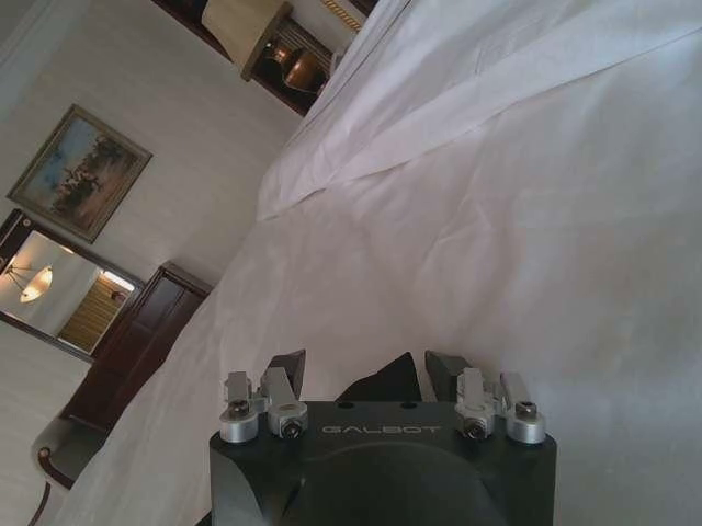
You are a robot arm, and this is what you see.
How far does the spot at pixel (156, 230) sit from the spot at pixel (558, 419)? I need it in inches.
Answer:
138.4 in
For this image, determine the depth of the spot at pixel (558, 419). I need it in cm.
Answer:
13.5 cm
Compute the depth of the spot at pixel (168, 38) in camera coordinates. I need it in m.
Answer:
3.195 m
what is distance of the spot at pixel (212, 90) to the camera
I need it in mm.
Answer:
3312 mm
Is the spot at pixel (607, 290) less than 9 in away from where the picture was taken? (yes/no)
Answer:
Yes
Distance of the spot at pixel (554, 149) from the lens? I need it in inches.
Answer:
8.3 in
